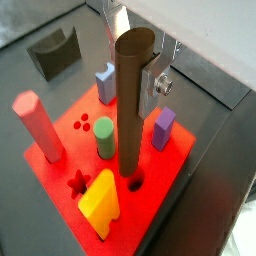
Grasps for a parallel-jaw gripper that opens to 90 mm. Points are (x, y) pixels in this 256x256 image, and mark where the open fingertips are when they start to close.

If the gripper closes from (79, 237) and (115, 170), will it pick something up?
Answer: Yes

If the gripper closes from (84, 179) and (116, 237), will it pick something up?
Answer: Yes

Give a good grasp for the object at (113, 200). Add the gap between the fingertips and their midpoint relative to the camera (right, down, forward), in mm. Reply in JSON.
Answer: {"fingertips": [[85, 187], [117, 222]], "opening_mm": 47, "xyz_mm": [-27, 63, 173]}

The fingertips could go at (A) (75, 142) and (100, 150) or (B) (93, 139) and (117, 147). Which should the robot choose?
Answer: B

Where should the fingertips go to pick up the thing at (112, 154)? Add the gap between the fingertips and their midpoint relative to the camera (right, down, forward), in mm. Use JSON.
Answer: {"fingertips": [[90, 146], [121, 136]], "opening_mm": 54, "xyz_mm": [-33, 16, 271]}

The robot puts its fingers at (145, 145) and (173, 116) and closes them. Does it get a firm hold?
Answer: Yes

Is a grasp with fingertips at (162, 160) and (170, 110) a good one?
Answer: Yes

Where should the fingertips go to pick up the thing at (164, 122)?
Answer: [[152, 124], [173, 142]]

